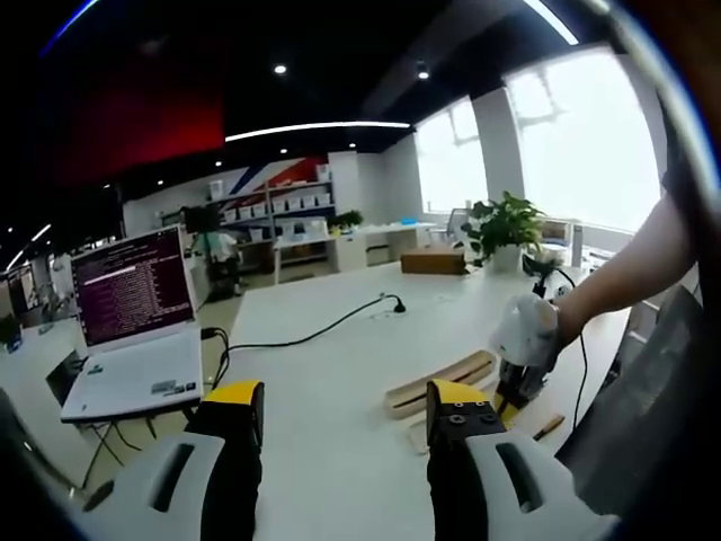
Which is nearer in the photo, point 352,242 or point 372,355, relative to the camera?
point 372,355

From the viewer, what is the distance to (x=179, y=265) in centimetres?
44.6

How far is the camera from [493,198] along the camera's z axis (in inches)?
109.52

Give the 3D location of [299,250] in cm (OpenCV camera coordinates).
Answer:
(-127.0, -55.5, 541.2)

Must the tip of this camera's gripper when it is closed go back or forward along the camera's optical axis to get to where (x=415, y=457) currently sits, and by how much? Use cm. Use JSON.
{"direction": "forward", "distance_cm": 13.2}

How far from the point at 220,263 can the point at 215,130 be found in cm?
251.7

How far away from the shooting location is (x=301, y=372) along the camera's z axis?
490 millimetres

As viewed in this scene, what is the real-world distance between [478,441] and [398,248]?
4049mm

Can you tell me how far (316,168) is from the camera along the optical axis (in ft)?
18.739

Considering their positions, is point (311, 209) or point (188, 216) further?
point (311, 209)

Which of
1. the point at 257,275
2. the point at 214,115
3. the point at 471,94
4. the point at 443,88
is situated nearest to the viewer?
the point at 471,94

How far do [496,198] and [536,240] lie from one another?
7.563ft

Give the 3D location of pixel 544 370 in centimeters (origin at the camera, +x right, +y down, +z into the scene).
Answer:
(23.1, 11.6, 20.3)

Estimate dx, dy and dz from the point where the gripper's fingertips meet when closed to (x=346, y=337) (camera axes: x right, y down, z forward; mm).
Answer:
(-18, 116, 497)

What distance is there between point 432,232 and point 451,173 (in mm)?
1429

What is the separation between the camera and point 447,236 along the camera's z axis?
3032 millimetres

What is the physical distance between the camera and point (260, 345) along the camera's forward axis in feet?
1.954

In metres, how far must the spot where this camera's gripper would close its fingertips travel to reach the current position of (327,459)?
0.264

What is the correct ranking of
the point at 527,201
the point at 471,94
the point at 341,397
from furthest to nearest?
the point at 471,94, the point at 527,201, the point at 341,397

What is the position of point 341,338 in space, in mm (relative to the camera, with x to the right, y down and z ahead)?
(-32, 170, 620)

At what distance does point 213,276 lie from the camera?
395.1 centimetres

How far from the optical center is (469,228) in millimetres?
1041

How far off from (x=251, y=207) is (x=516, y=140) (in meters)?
5.539

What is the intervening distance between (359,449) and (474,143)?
3951 millimetres

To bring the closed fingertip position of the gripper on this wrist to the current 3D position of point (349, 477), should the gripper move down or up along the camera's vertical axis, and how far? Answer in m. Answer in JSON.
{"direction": "down", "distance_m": 0.223}

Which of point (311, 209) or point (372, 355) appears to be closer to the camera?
point (372, 355)

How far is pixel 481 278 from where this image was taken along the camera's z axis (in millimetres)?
919
